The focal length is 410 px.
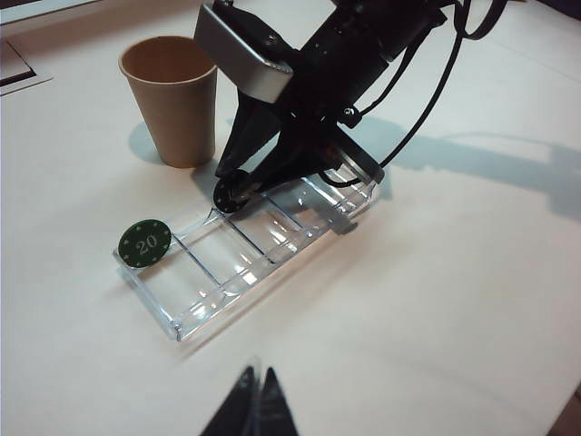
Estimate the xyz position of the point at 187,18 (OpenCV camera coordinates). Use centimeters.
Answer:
(-15.1, -27.3, 56.4)

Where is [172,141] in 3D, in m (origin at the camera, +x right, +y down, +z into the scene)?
(-0.107, -0.066, 0.351)

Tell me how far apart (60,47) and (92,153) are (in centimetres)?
20.7

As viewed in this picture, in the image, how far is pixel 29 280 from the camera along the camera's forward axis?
0.294 m

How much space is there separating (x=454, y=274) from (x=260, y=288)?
150 millimetres

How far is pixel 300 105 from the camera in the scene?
27.7 cm

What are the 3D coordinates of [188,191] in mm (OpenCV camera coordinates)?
(-96, -24, 360)

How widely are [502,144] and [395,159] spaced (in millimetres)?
120

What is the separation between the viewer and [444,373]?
0.268m

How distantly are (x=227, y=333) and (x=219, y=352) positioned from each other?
0.044 feet

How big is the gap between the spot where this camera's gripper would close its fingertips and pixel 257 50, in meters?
0.185

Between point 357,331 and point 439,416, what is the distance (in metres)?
0.070

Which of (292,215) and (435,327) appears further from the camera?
(292,215)

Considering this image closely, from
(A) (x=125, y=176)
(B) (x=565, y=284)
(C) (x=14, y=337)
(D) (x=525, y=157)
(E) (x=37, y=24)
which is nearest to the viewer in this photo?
(C) (x=14, y=337)

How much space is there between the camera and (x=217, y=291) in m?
0.295

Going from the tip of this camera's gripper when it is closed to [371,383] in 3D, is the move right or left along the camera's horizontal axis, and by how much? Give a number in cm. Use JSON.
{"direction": "right", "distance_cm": 5.6}

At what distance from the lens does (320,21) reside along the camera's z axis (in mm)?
585

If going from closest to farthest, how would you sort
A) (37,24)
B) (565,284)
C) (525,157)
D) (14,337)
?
(14,337) → (565,284) → (525,157) → (37,24)

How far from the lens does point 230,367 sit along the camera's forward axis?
0.262 m

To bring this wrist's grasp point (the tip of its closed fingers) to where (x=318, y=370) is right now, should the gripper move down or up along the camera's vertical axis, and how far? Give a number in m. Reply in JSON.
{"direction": "down", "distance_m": 0.059}

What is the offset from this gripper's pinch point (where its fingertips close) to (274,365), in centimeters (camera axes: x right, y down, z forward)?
(-0.6, 5.6, 17.0)

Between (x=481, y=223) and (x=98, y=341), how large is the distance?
1.013 ft

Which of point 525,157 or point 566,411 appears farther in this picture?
point 525,157

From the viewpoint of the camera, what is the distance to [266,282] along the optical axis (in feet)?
0.994

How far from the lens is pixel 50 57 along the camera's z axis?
480 mm

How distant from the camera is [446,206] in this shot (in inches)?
14.39

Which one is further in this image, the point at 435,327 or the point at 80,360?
the point at 435,327
